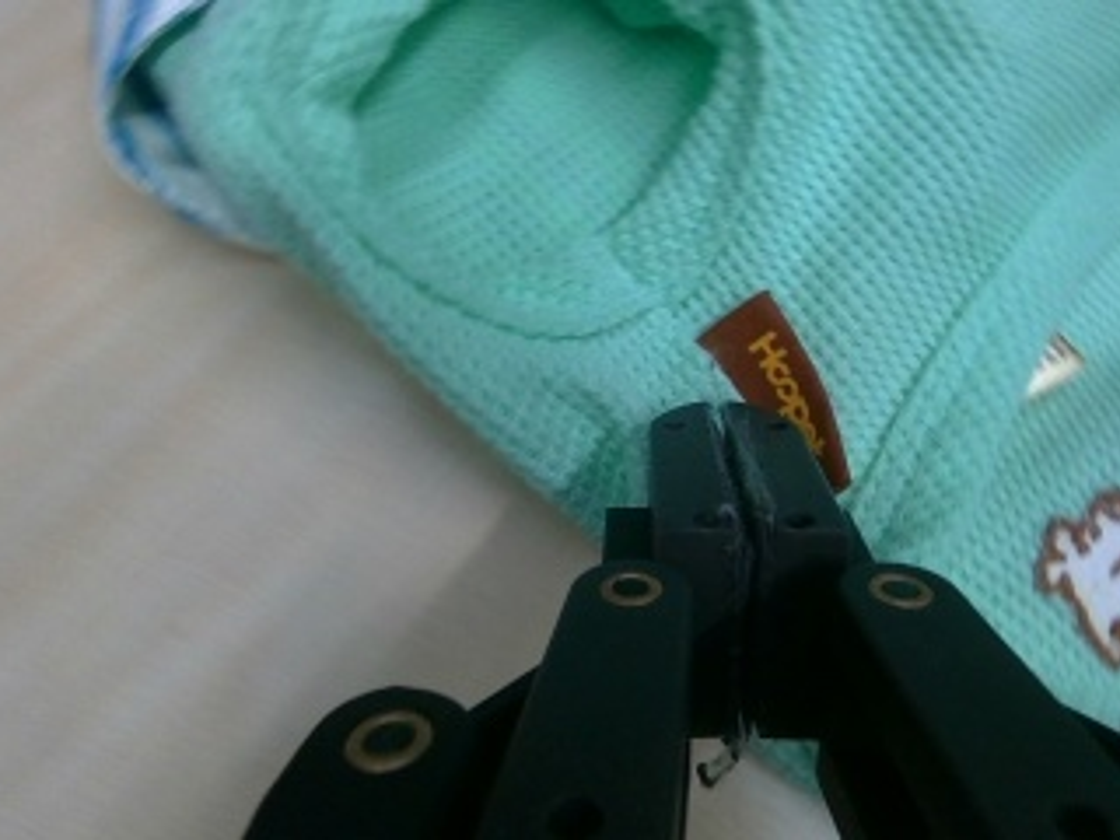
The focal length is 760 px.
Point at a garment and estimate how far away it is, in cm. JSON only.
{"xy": [960, 211], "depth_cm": 11.1}
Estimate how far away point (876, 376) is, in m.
0.102
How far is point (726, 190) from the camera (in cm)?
10.3
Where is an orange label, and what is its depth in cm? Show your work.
Pixel: (775, 376)
Opposite edges: (729, 312), (846, 460)
Apparent size = √((846 - 729)² + (460 - 312)²) = 189 px
Real size ≈ 2.5 cm
Depth = focal length · real size / apparent size = 760 · 2.5 / 189 = 10.1 cm
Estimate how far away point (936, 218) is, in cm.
10.9
